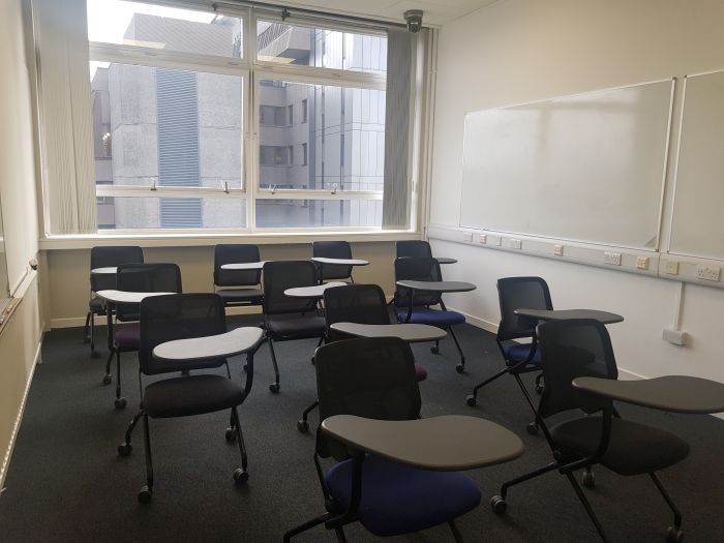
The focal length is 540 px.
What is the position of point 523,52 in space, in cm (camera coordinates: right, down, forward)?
(150, -204, 504)

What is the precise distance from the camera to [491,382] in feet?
13.7

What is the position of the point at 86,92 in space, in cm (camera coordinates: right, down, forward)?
(-263, -171, 518)

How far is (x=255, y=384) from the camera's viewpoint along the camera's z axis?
4062 millimetres

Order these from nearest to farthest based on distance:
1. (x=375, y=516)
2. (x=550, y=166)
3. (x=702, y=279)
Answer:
(x=375, y=516) → (x=702, y=279) → (x=550, y=166)

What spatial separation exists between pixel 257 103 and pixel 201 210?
133cm

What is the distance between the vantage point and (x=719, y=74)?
3.43 metres

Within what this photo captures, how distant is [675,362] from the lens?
3.82 meters

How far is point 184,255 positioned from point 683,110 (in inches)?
182

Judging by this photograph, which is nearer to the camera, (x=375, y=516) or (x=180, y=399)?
(x=375, y=516)

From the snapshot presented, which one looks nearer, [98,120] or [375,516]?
[375,516]

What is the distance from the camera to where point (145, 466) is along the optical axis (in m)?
2.83

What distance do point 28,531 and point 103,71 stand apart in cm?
448

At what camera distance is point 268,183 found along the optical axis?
621cm

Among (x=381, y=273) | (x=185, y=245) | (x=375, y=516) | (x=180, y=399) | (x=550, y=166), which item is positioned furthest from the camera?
(x=381, y=273)

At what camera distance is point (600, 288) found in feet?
14.3

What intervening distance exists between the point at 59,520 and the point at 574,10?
494 centimetres

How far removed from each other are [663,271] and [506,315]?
1.19 metres

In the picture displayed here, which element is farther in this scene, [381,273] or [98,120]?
[381,273]

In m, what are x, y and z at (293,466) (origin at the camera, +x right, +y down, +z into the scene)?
(-0.37, 1.04, 2.88)

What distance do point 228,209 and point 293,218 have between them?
2.53 ft

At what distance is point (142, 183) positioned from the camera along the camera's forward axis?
5652mm

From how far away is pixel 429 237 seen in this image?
260 inches
